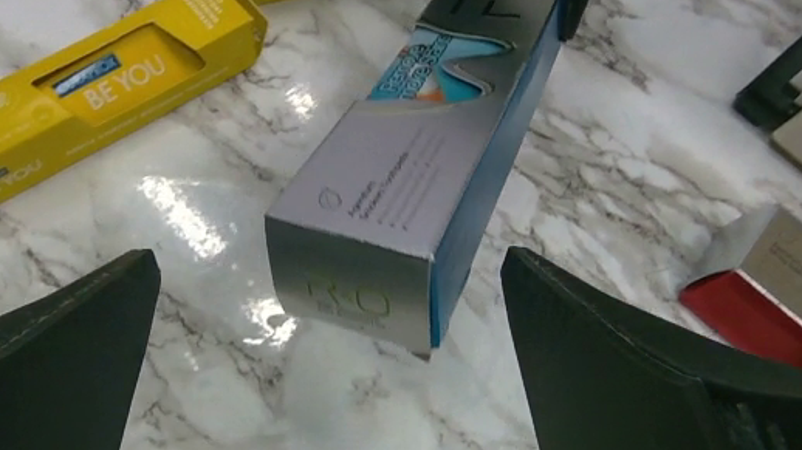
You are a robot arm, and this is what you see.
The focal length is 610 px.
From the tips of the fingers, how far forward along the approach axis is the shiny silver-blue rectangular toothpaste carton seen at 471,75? 70 mm forward.
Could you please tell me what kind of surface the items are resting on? They are resting on a glossy white surface with grey, marble-like veining.
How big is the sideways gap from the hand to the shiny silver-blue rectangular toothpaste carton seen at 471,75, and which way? Around 45 mm right.
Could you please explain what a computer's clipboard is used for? It temporarily holds copied or cut content so that it can be pasted elsewhere.
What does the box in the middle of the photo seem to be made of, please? It seems to be made of thin cardboard with a shiny printed finish.
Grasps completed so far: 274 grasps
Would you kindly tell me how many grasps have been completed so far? 274 grasps
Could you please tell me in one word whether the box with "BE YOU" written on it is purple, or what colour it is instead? Yellow
